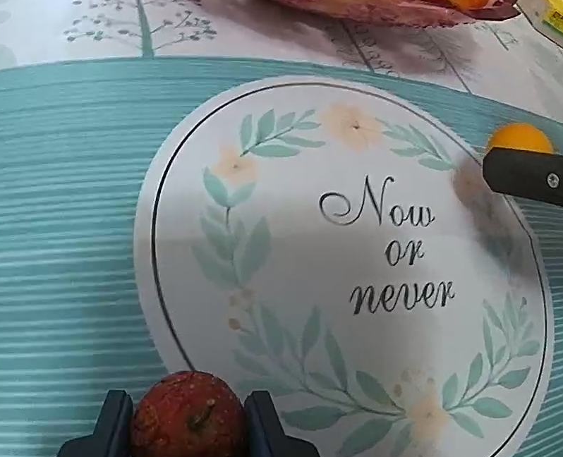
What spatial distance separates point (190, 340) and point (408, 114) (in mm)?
175

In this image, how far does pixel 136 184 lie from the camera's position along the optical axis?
6.32 inches

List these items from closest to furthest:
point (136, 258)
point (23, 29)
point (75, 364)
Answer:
point (75, 364) → point (136, 258) → point (23, 29)

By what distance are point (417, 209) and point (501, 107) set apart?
153mm

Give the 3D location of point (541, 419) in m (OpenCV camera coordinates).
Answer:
(0.125, 0.077, 0.159)

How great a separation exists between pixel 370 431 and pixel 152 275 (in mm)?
93

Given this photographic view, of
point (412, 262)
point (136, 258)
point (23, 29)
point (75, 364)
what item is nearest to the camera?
point (75, 364)

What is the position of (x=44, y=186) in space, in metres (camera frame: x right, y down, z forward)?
(-0.090, -0.019, 0.149)

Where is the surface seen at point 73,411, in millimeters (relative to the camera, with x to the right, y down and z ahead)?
(-62, 55, 112)

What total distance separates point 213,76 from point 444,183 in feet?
0.411

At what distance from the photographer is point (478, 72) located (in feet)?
0.974

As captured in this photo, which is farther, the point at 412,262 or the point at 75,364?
the point at 412,262

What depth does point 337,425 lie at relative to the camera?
133 mm

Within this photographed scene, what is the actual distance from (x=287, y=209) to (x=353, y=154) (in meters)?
0.050

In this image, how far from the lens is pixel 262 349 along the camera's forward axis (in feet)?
0.459

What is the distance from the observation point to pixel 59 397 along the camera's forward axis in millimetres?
113

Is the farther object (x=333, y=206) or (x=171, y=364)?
(x=333, y=206)

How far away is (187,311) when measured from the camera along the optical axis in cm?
14.0

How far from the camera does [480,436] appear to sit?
146mm

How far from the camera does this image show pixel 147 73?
0.645 feet

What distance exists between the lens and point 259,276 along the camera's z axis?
0.154 meters

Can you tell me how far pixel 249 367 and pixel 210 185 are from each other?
0.073 meters

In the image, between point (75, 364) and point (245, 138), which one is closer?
point (75, 364)
